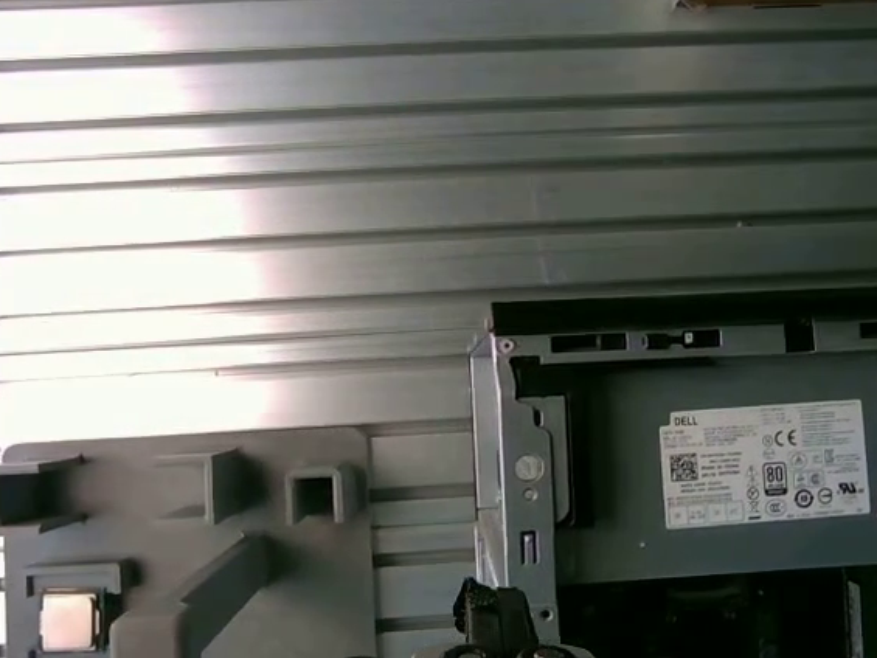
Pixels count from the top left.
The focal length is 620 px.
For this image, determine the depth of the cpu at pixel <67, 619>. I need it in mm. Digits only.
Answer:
350
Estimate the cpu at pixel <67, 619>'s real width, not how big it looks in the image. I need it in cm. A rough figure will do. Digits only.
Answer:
3
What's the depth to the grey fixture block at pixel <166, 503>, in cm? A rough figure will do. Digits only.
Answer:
37
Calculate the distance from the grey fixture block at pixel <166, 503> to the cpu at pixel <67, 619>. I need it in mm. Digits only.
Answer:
83
